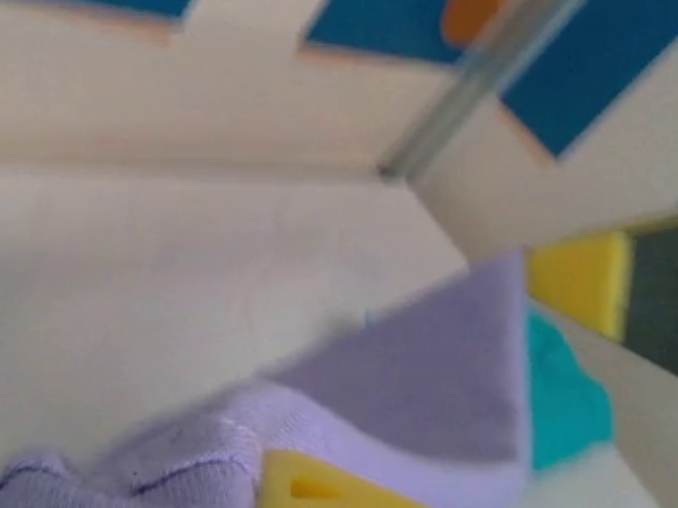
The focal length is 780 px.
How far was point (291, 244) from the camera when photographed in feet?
2.199

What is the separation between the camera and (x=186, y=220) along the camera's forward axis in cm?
60.9

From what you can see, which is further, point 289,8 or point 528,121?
point 528,121

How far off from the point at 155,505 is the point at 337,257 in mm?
621

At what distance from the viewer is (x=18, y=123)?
528mm

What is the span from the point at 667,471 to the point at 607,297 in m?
0.579

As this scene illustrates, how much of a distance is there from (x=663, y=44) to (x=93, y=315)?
1.884 feet

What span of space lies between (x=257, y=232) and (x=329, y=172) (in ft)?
0.659

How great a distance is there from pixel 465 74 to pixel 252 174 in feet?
0.916

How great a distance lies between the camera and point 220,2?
554 millimetres

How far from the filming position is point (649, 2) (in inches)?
29.55

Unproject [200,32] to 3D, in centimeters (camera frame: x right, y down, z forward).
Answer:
(-10.4, -16.6, 56.6)

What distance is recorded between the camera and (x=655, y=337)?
0.265 meters

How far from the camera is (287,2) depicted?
0.597 meters

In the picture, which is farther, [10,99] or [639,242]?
[10,99]

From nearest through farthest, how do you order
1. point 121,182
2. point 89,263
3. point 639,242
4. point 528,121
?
point 639,242 < point 89,263 < point 121,182 < point 528,121

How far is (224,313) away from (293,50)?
0.236 metres

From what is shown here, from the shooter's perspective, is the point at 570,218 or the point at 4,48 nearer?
the point at 4,48

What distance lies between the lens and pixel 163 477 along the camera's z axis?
0.082m

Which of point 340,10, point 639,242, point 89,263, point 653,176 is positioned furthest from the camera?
point 653,176

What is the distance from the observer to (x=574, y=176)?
0.809 metres

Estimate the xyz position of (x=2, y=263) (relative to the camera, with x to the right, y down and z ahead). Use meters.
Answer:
(-0.212, 0.007, 0.470)

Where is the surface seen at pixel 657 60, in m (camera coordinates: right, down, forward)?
(0.294, -0.181, 0.752)
